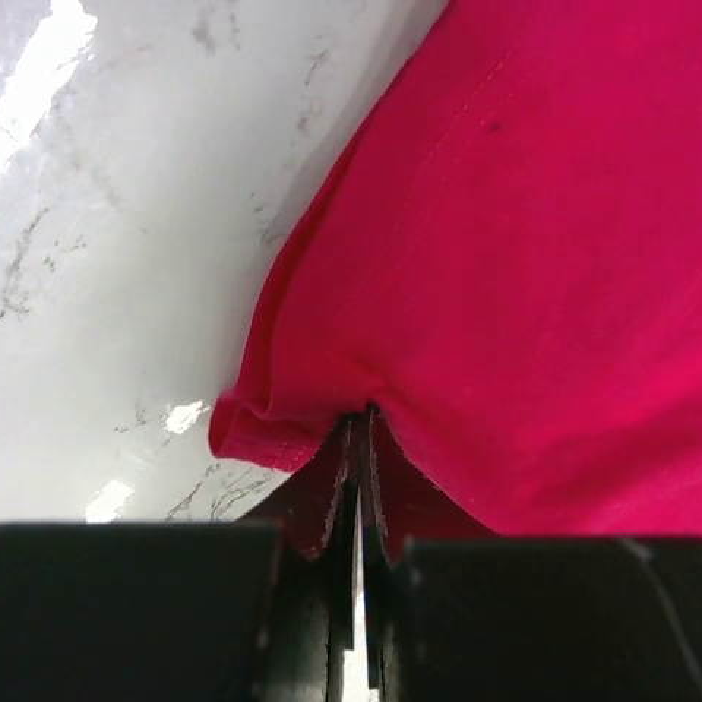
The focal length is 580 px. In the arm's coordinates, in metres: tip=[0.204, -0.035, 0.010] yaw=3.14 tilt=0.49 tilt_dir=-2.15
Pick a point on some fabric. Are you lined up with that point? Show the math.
Fabric: pixel (556, 256)
Going straight down, the gripper lands at: (355, 418)
Gap right in the image ≈ 0.052 m
Gap up in the image ≈ 0.040 m
Image right, in the arm's axes = (cos(yaw), sin(yaw)) = (cos(3.14), sin(3.14)) = (-1.000, 0.002)
Image up, in the arm's axes = (-sin(yaw), cos(yaw)) = (-0.002, -1.000)
Move = gap right * image right + gap up * image up = 0.052 * (-1.000, 0.002) + 0.040 * (-0.002, -1.000) = (-0.052, -0.040) m
Goal = tip + move = (0.204, -0.035) + (-0.052, -0.040) = (0.152, -0.075) m
Length of the move = sqrt((-0.052)^2 + (-0.040)^2) = 0.066 m
Lined up (within 0.02 m)? 0.066 >= 0.02, so no
